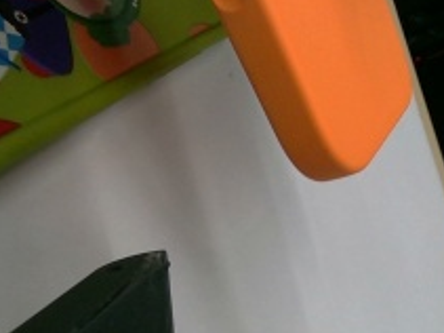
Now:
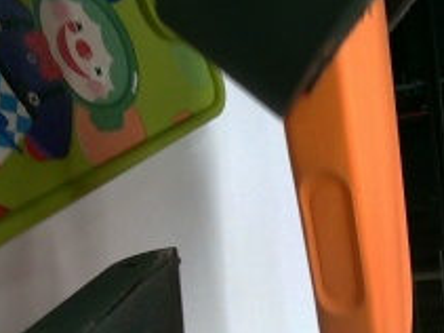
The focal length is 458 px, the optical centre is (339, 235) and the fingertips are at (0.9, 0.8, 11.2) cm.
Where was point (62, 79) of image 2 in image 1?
out of view
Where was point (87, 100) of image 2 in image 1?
[82, 16]
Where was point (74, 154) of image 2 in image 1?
[80, 70]
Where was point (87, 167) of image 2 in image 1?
[97, 82]
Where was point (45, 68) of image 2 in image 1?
out of view
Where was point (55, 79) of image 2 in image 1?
out of view
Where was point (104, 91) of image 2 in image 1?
[100, 7]
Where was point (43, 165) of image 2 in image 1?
[46, 81]
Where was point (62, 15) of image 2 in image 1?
out of view
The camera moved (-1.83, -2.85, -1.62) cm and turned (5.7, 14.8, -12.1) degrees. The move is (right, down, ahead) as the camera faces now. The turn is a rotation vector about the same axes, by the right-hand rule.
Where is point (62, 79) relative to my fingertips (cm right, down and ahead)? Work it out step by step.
Match in image 1: out of view, so can't triangulate
Depth by eye ≈ 12.1 cm
Right of the camera = (x − centre x) × depth ÷ focal length = (62 − 339) × 12.1 ÷ 458 = -7.3 cm
Down from the camera = (y − centre y) × depth ÷ focal length = (79 − 235) × 12.1 ÷ 458 = -4.1 cm
Offset = (right, down, depth) − fingertips = (-7.3, -4.1, 12.1) − (0.9, 0.8, 11.2) = (-8.2, -4.9, 0.9) cm
Between the fingers? no
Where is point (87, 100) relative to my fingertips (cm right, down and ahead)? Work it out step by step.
Match in image 1: (82, 16)
Lens distortion: small
With the camera's turn undone = (82, 16) rotated by (-5.7, -14.8, 12.1) degrees = (-24, -33)
Shift in y = -33 − 100 = -133 px
Pixels from centre = -33 − 235 = -268 px
Depth = (focal length × move down − pixels from centre × move ahead) ÷ shift = (458 × (-2.85) − (-268) × (-1.62)) ÷ (-133) = (-1305.3 − 434.16) ÷ (-133) = -1739.46 ÷ (-133) = 13.1 cm
Right of the camera = (x − centre x) × depth ÷ focal length = (87 − 339) × 13.1 ÷ 458 = -7.2 cm
Down from the camera = (y − centre y) × depth ÷ focal length = (100 − 235) × 13.1 ÷ 458 = -3.9 cm
Offset = (right, down, depth) − fingertips = (-7.2, -3.9, 13.1) − (0.9, 0.8, 11.2) = (-8.1, -4.7, 1.9) cm
Between the fingers? no
